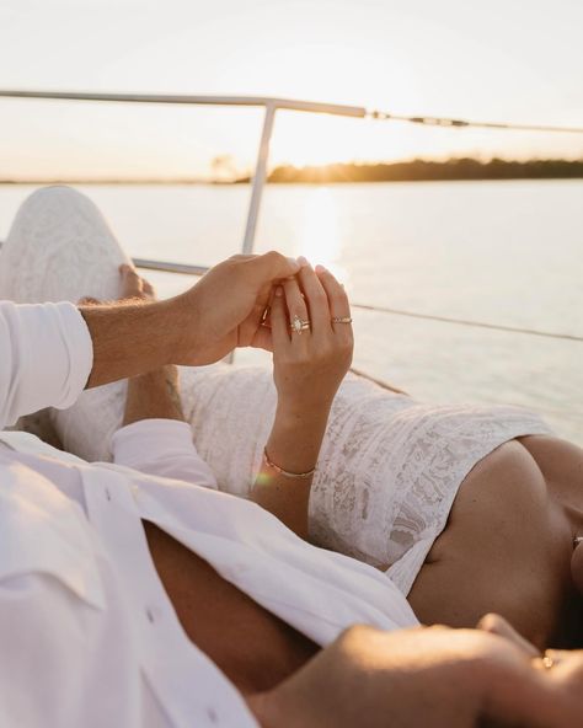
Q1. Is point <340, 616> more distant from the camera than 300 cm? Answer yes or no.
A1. No.

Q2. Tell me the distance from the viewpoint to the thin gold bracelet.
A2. 149 cm.

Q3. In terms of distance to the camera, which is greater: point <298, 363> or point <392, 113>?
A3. Point <392, 113>.

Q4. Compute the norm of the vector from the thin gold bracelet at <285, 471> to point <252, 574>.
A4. 28 cm.

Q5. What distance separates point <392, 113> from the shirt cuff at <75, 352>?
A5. 88 cm.

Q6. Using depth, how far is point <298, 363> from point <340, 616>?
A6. 32 cm.

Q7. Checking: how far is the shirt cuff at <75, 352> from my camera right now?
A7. 131 cm.

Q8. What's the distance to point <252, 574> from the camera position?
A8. 122 cm.

